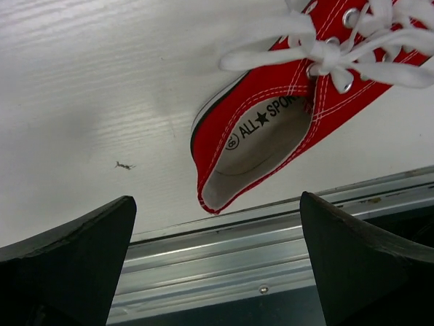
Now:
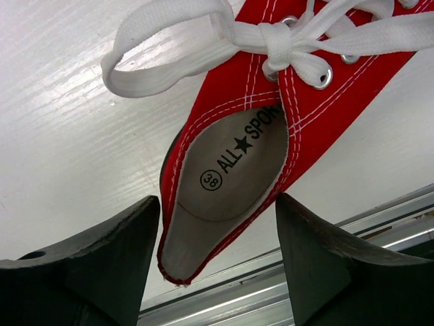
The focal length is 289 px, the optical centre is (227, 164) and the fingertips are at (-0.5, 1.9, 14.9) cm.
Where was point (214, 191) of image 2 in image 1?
[230, 150]
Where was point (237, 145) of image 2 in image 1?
[258, 118]
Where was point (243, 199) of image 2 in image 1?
[250, 161]
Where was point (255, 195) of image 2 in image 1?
[261, 158]
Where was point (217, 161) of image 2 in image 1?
[239, 127]
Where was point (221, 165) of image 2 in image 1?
[241, 131]
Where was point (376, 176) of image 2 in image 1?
[344, 164]
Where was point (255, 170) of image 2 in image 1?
[267, 140]
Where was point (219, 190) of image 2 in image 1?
[234, 150]
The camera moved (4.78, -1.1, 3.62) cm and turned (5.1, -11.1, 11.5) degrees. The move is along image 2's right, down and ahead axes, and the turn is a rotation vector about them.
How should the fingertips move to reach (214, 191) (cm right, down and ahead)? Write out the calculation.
Match in image 1: (230, 150)
Lens distortion: small
With the camera's turn undone = (230, 150) rotated by (-5.1, 11.1, -11.5) degrees = (286, 170)
Parallax in x = 286 - 214 = 72 px
Pixels from centre = 286 - 227 = 59 px
Depth = (focal length * move right - pixels from centre * move ahead) / parallax = (289 * 4.78 - 59 * 3.62) / 72 = (1381.42 - 213.58) / 72 = 1167.84 / 72 = 16.2 cm
Right of the camera = (x - centre x) * depth / focal length = (214 - 227) * 16.2 / 289 = -0.7 cm
Down from the camera = (y - centre y) * depth / focal length = (191 - 164) * 16.2 / 289 = 1.5 cm
Offset = (right, down, depth) - fingertips = (-0.7, 1.5, 16.2) - (-0.5, 1.9, 14.9) = (-0.2, -0.4, 1.3) cm
Between the fingers? maybe
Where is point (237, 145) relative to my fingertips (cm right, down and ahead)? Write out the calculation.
Match in image 1: (258, 118)
Lens distortion: small
With the camera's turn undone = (258, 118) rotated by (-5.1, 11.1, -11.5) degrees = (308, 132)
Parallax in x = 308 - 237 = 71 px
Pixels from centre = 308 - 227 = 81 px
Depth = (focal length * move right - pixels from centre * move ahead) / parallax = (289 * 4.78 - 81 * 3.62) / 71 = (1381.42 - 293.22) / 71 = 1088.2 / 71 = 15.3 cm
Right of the camera = (x - centre x) * depth / focal length = (237 - 227) * 15.3 / 289 = 0.5 cm
Down from the camera = (y - centre y) * depth / focal length = (145 - 164) * 15.3 / 289 = -1.0 cm
Offset = (right, down, depth) - fingertips = (0.5, -1.0, 15.3) - (-0.5, 1.9, 14.9) = (1.0, -2.9, 0.4) cm
Between the fingers? no
